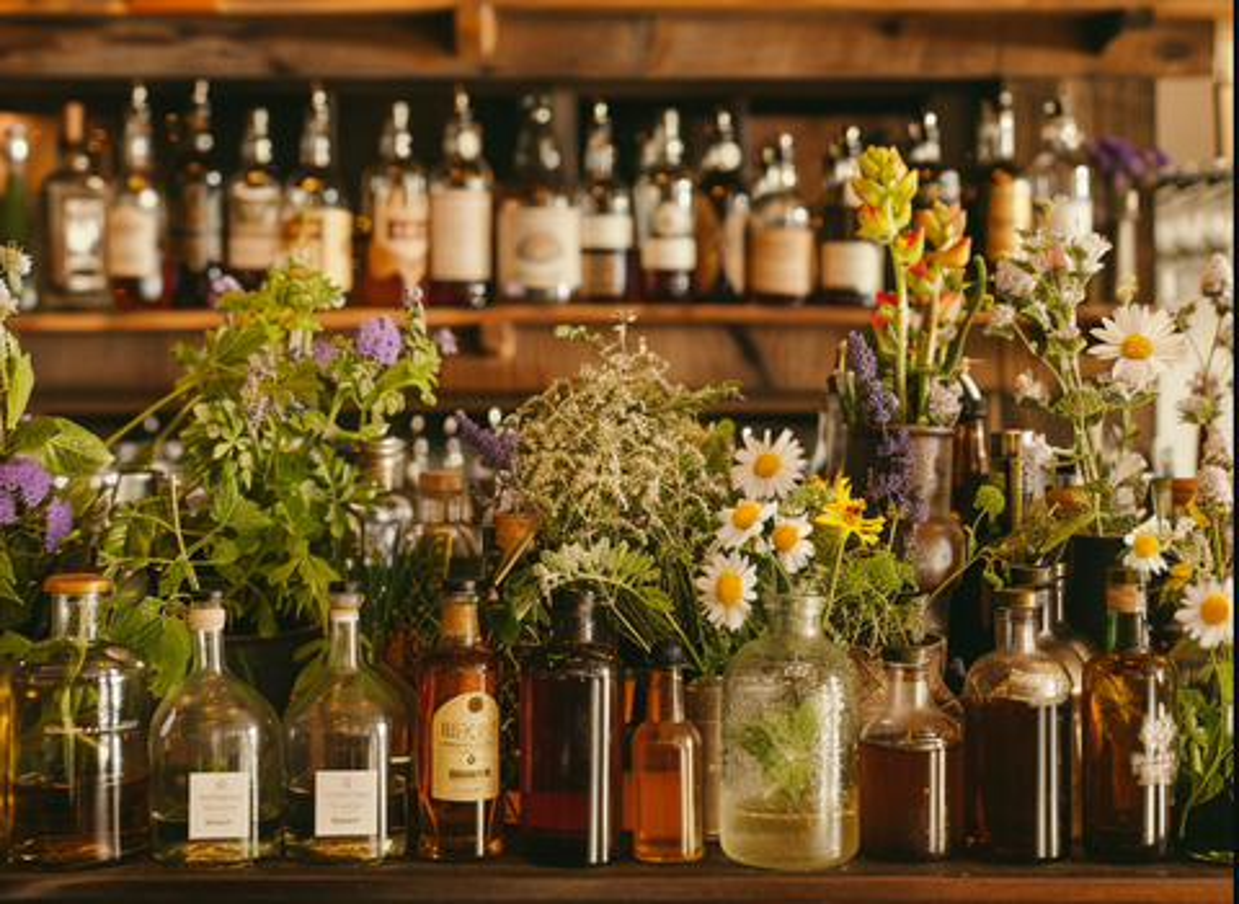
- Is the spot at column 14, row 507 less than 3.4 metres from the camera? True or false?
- True.
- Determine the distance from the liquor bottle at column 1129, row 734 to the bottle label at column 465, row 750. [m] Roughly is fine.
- 0.4 metres.
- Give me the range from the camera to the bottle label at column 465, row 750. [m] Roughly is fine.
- 1.4 metres.
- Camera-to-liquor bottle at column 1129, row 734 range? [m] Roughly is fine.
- 1.4 metres.
